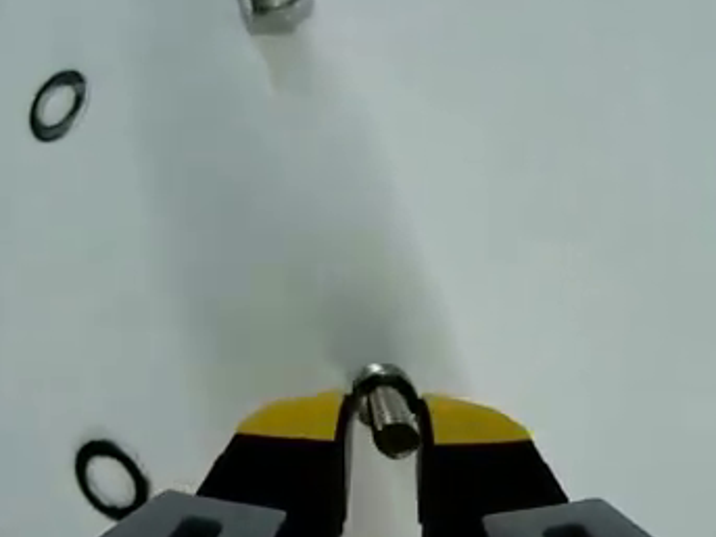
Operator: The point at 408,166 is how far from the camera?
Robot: It's roughly 0.16 metres from the lens.
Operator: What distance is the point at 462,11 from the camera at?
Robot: 0.16 metres or so.
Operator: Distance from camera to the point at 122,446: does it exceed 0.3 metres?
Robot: nope
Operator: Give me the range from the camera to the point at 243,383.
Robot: 0.15 metres, roughly.
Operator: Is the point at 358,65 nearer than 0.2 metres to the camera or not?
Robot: yep
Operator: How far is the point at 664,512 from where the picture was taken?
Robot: About 0.14 metres.
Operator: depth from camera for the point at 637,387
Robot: Approximately 0.15 metres.
